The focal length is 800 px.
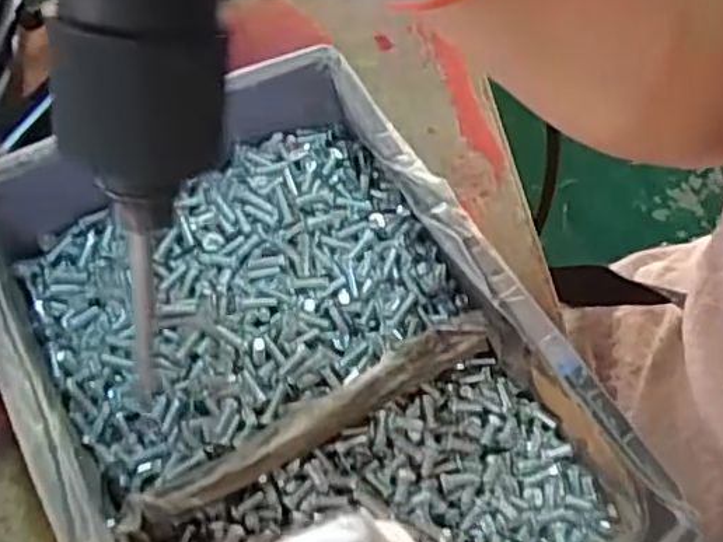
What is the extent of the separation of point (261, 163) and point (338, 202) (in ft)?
0.127

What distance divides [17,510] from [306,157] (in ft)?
0.610

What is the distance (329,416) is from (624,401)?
0.589ft

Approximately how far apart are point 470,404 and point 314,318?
0.241ft

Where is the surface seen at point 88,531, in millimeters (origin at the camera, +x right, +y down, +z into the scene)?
(-81, 78, 243)

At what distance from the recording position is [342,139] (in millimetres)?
375

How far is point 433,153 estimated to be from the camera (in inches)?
16.22

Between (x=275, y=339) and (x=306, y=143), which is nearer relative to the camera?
(x=275, y=339)

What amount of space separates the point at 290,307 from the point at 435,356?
66 millimetres

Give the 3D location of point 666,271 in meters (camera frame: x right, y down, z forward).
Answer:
(0.172, 0.000, 0.441)

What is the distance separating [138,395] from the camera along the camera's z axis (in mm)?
310

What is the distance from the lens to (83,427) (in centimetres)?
30.3

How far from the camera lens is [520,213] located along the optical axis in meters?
0.390

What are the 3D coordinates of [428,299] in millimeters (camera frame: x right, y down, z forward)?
(28, 12, 334)

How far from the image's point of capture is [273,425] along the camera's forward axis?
294 mm

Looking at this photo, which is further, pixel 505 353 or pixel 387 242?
pixel 387 242

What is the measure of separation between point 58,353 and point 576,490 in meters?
0.200

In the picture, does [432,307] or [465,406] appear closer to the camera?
[465,406]

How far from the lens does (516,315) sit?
292 mm

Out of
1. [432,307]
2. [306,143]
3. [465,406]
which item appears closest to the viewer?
[465,406]

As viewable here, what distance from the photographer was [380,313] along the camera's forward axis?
32.8 cm

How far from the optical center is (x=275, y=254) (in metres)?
0.342

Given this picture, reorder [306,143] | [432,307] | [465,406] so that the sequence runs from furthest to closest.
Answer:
1. [306,143]
2. [432,307]
3. [465,406]
